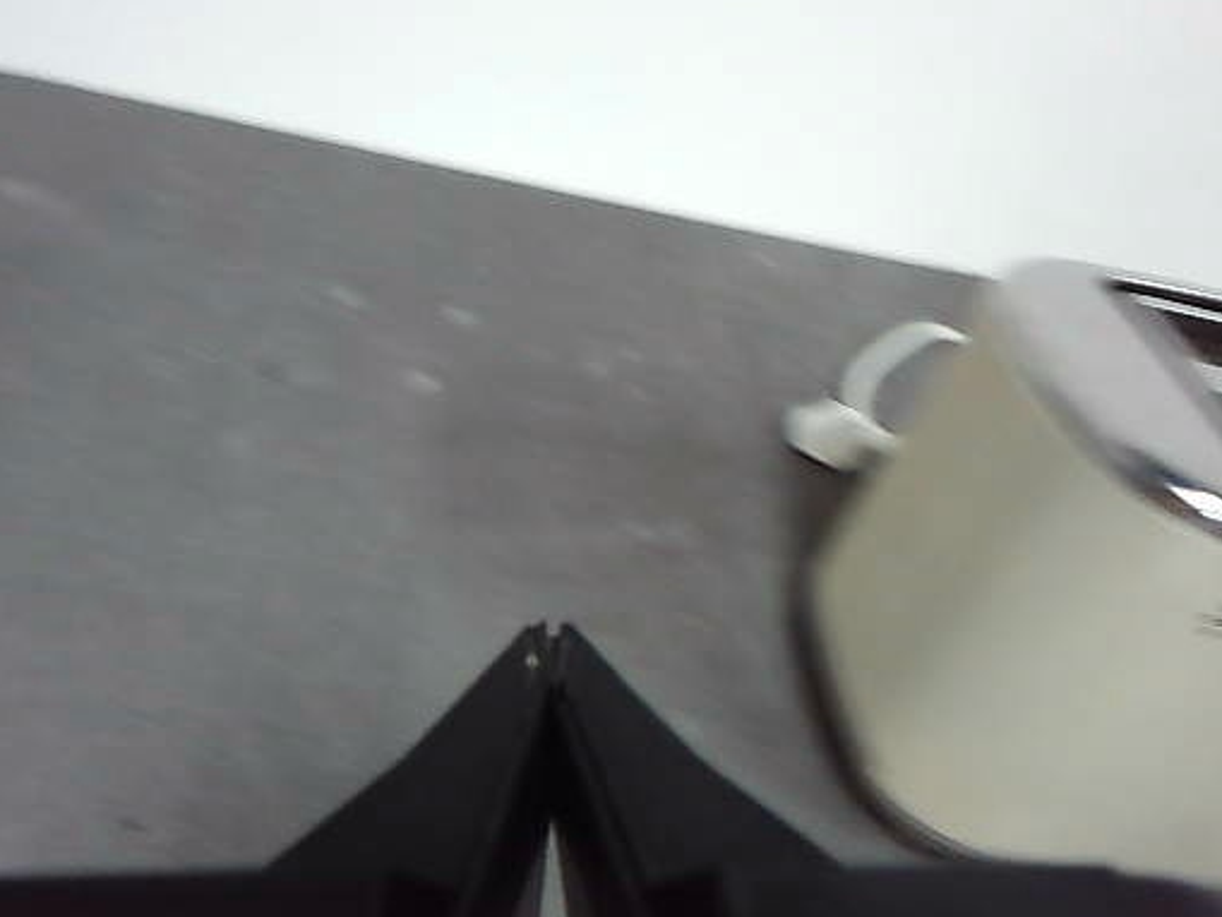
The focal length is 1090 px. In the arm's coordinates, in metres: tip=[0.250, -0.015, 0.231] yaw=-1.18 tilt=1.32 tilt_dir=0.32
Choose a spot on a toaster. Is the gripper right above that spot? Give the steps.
Toaster: pixel (1055, 594)
Going straight down, the gripper lands: below the image
Gap right in the image ≈ 0.178 m
Gap up in the image ≈ 0.145 m
Image right, in the arm's axes = (cos(yaw), sin(yaw)) = (cos(-1.18), sin(-1.18)) = (0.381, -0.925)
Image up, in the arm's axes = (-sin(yaw), cos(yaw)) = (0.925, 0.381)
Move = gap right · image right + gap up · image up = 0.178 · (0.381, -0.925) + 0.145 · (0.925, 0.381) = (0.202, -0.109) m
Goal = tip + move = (0.250, -0.015) + (0.202, -0.109) = (0.452, -0.124) m
Length of the move = √(0.202² + (-0.109)²) = 0.230 m
Lined up (within 0.02 m)? 0.230 ≥ 0.02, so no
